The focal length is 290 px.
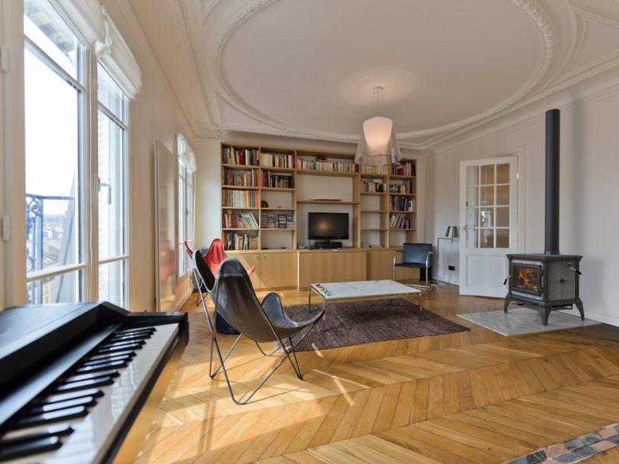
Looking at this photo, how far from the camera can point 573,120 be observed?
3385 mm

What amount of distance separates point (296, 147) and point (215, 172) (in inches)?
56.9

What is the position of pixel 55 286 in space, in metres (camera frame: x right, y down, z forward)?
(-1.20, 0.26, 1.44)

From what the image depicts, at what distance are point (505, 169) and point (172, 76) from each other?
4472mm

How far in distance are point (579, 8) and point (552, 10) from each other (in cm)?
18

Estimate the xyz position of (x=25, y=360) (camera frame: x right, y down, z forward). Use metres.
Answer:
(-0.57, 0.26, 0.61)

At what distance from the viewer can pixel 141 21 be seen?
7.25 feet

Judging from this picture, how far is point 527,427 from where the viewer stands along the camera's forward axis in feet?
4.88

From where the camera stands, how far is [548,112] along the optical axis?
3.31 metres

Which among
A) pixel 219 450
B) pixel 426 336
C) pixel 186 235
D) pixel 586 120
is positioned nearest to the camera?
pixel 219 450

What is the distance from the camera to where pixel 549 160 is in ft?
10.8

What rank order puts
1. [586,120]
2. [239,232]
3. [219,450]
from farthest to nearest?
[239,232] → [586,120] → [219,450]

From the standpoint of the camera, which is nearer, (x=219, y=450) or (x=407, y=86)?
(x=219, y=450)

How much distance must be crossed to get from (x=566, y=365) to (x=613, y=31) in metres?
2.69

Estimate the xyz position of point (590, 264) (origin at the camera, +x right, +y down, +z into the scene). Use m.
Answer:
(3.19, 0.37, 3.23)

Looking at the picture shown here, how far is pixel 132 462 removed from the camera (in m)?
0.56

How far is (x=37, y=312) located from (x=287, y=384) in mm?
1468

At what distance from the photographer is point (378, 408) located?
167cm

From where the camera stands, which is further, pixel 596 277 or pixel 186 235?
pixel 186 235

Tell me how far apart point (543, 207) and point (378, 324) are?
2791mm

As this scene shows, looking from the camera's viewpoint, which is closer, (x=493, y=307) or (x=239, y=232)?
(x=493, y=307)

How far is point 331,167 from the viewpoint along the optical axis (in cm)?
530

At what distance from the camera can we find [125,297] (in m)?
2.12
